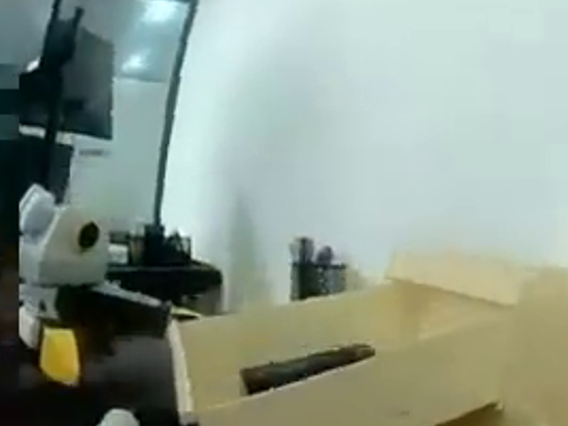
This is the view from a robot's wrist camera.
**Question:** Which is at a greater distance from the camera, pixel x=185, y=240 or pixel x=210, y=28?
**Answer:** Pixel x=210, y=28

**Question:** Pixel x=162, y=420 is how far from the camera?
**Answer:** 32.2 cm

**Question:** does pixel x=128, y=185 sit closer to the lens than pixel x=482, y=229 does
(yes/no)
**Answer:** No

